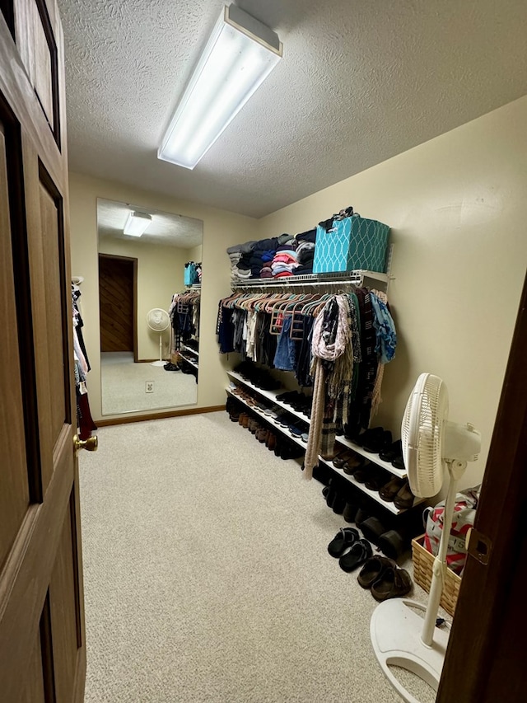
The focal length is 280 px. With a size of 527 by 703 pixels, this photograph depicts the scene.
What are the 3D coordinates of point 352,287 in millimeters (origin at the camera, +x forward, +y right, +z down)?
(2090, 661, -475)

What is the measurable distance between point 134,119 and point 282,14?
3.76 ft

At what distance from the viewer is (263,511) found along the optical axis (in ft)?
6.49

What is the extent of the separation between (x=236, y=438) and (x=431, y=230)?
2.53 meters

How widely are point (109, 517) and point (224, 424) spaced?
5.38ft

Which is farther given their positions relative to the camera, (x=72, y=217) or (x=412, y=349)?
(x=72, y=217)

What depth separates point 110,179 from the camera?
278cm

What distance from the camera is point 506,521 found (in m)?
0.53

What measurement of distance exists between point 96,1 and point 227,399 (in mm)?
3353

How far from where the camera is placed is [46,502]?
560 millimetres

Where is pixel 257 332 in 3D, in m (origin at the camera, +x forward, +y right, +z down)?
(2.75, -0.06, -0.18)

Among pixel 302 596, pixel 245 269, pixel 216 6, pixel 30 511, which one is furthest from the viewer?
pixel 245 269

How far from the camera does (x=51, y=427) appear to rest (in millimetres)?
629

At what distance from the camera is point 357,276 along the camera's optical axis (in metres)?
1.95

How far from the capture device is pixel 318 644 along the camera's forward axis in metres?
1.21

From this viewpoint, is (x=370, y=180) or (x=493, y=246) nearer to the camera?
(x=493, y=246)

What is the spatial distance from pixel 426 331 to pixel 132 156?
2.61 m

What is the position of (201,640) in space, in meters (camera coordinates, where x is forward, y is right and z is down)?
(1.20, -0.26, 1.23)

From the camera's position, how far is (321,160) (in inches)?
84.2

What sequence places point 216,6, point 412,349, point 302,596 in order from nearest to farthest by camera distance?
point 216,6
point 302,596
point 412,349

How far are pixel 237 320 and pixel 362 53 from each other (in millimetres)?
2298

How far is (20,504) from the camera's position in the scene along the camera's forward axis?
45 centimetres

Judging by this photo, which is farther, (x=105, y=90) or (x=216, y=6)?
(x=105, y=90)
